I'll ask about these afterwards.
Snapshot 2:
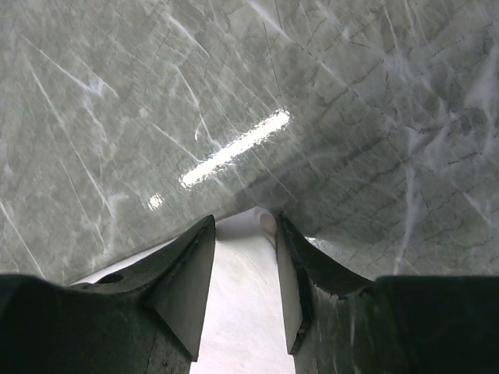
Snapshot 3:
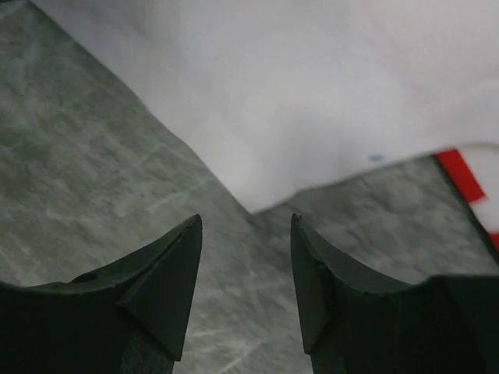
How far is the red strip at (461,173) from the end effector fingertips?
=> 111mm
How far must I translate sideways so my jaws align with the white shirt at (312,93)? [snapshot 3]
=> 35mm to the right
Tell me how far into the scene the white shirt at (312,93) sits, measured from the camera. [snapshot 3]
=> 161mm
